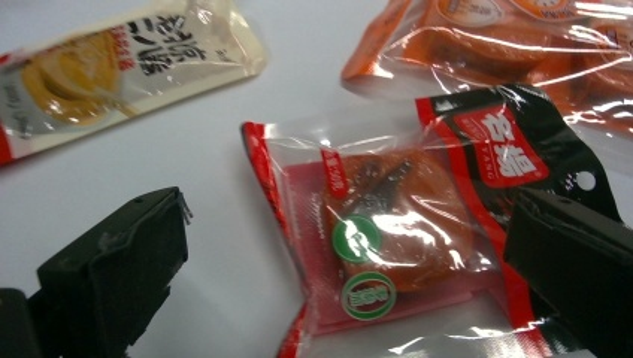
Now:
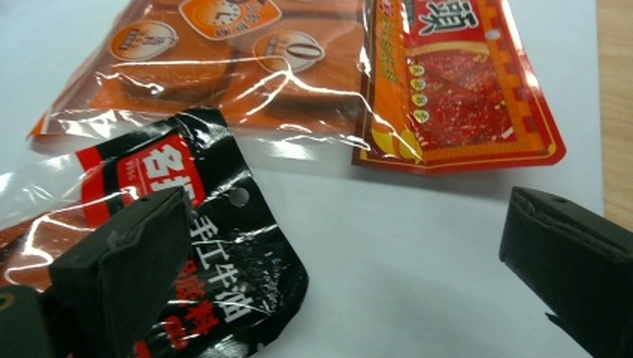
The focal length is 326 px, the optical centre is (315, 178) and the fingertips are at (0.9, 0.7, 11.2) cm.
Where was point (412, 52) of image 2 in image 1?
out of view
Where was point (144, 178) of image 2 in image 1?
[489, 138]
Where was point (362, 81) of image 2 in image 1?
out of view
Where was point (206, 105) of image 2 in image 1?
[524, 83]
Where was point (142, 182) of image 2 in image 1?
[488, 142]
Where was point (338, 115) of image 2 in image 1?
out of view
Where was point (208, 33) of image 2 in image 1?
[534, 13]
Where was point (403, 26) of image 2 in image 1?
out of view
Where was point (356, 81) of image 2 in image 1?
out of view
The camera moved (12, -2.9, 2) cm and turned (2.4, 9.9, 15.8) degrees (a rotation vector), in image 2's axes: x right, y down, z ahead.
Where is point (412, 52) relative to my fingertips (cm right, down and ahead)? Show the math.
Same point in image 1: out of view, so can't triangulate
Estimated depth ≈ 18.9 cm
Right of the camera = (x - centre x) × depth / focal length = (412 - 315) × 18.9 / 326 = 5.6 cm
Down from the camera = (y - centre y) × depth / focal length = (52 - 178) × 18.9 / 326 = -7.3 cm
Offset = (right, down, depth) - fingertips = (5.6, -7.3, 18.9) - (0.9, 0.7, 11.2) = (4.7, -8.0, 7.7) cm
Between the fingers? no
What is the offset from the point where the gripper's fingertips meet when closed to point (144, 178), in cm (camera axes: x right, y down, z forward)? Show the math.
Same point in image 1: (489, 138)
Lens distortion: small
With the camera's turn undone = (489, 138) rotated by (-2.4, -9.9, -15.8) degrees = (408, 119)
Parallax in x = 408 - 144 = 264 px
Pixels from centre = 408 - 315 = 93 px
Depth = (focal length × move right - pixels from centre × move ahead) / parallax = (326 × 12 - 93 × 2) / 264 = (3912 - 186) / 264 = 3726 / 264 = 14.1 cm
Right of the camera = (x - centre x) × depth / focal length = (144 - 315) × 14.1 / 326 = -7.4 cm
Down from the camera = (y - centre y) × depth / focal length = (178 - 178) × 14.1 / 326 = 0.0 cm
Offset = (right, down, depth) - fingertips = (-7.4, 0.0, 14.1) - (0.9, 0.7, 11.2) = (-8.3, -0.7, 2.9) cm
Between the fingers? no
